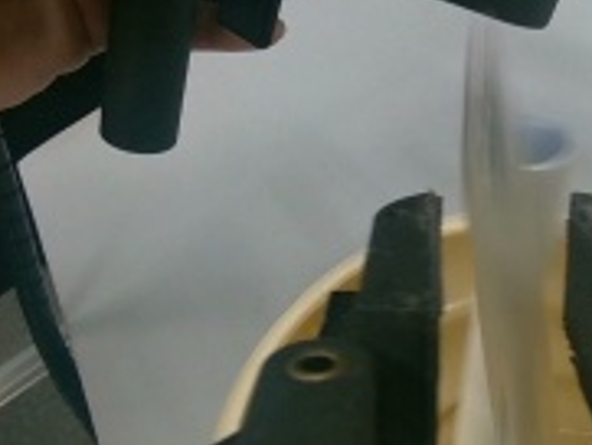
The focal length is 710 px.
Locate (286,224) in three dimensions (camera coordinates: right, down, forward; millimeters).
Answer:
(-3, 1, 326)

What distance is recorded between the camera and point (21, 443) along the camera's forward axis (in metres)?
1.293

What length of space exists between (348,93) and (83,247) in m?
0.155

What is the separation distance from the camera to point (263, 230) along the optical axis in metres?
0.331

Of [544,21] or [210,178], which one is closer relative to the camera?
[544,21]

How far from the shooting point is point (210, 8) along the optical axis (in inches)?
8.95

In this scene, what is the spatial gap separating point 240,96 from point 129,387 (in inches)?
7.40

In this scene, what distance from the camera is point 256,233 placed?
13.02 inches

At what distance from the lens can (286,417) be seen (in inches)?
2.60

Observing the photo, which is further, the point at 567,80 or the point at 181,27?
the point at 567,80

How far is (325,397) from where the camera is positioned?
0.067 m

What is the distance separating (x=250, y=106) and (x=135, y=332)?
0.149 meters

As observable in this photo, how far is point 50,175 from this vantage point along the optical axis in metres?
0.456

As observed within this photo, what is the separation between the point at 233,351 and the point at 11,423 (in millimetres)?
1171

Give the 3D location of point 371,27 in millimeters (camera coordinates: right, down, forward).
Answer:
(45, -114, 412)

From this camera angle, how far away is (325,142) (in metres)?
0.355

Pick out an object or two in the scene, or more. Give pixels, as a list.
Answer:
- white tube (502,312)

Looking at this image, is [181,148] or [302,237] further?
[181,148]
